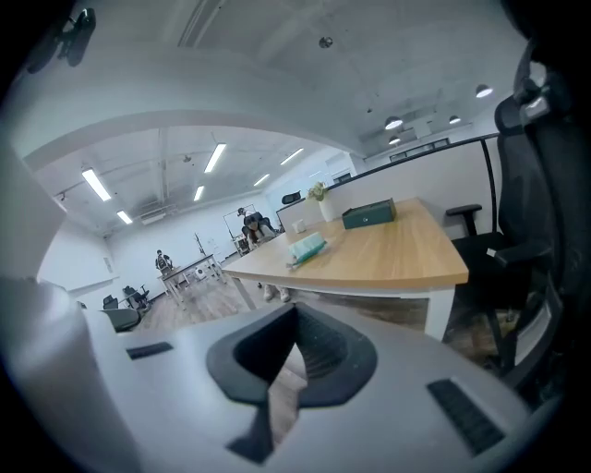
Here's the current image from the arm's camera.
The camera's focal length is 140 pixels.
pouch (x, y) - (307, 247)
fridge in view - No.
